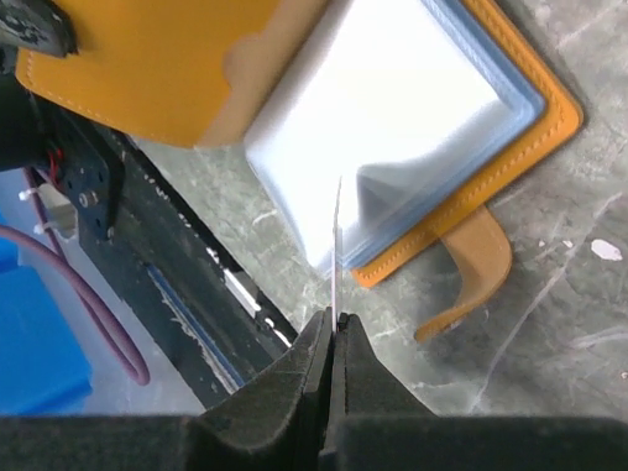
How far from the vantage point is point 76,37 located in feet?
0.508

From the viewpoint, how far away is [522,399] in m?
0.175

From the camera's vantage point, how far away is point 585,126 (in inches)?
5.36

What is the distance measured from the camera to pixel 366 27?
15.9 cm

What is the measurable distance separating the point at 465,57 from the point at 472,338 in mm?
94

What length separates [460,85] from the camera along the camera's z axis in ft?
0.483

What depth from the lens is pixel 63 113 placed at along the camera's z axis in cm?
35.3

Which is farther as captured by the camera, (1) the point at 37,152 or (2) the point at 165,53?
(1) the point at 37,152

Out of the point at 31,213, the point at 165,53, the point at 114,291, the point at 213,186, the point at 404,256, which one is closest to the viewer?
the point at 165,53

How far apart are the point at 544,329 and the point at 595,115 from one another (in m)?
0.067

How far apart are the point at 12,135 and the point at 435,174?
12.13 inches

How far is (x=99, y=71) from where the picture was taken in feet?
0.544

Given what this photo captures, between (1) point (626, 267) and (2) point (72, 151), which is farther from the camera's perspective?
(2) point (72, 151)

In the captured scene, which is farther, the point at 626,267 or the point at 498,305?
the point at 498,305

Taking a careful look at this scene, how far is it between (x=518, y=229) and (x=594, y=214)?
0.023 m

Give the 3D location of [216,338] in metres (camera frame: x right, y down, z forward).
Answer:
(-0.057, 0.061, 0.322)

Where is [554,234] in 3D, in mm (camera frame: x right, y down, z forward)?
(70, 0, 151)

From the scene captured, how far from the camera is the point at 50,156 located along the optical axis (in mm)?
382

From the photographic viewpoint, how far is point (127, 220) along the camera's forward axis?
0.358 meters

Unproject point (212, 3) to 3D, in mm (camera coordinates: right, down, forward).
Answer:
(-27, -62, 147)

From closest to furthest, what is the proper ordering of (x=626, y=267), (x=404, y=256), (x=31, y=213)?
(x=626, y=267)
(x=404, y=256)
(x=31, y=213)

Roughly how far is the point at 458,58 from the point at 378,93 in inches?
1.09

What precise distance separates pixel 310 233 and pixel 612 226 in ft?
0.340
